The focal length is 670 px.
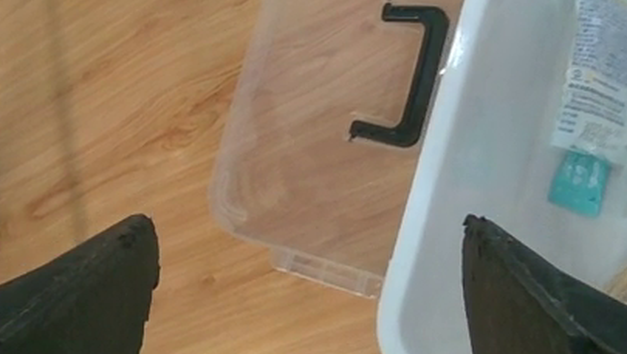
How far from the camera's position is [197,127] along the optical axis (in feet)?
1.440

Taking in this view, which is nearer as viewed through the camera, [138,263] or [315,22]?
[138,263]

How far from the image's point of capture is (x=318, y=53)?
1.333 feet

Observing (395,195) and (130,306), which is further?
(395,195)

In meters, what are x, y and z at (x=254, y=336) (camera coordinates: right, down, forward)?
(-0.034, 0.092, 0.391)

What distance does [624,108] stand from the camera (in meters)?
0.279

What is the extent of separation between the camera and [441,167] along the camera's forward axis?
23.2 cm

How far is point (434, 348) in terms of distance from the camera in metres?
0.239

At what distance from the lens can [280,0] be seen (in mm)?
427

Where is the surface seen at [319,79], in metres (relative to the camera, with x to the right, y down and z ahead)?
(0.004, -0.060, 0.403)

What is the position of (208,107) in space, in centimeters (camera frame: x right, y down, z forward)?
(-6.9, -4.6, 43.8)

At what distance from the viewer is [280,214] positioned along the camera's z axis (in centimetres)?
39.8

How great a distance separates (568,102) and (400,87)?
12.7 cm

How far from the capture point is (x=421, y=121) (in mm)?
344

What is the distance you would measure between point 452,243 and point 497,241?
12.9 centimetres

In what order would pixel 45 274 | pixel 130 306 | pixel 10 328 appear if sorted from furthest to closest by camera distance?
pixel 130 306, pixel 45 274, pixel 10 328

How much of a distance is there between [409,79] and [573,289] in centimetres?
28.7

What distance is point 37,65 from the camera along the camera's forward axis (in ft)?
1.715

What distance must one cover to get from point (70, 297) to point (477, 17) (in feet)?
0.585

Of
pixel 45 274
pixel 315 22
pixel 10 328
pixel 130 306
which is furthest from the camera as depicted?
pixel 315 22

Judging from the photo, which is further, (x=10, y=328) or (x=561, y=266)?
(x=561, y=266)

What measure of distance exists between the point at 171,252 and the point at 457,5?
0.233 metres

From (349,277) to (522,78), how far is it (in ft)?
0.504
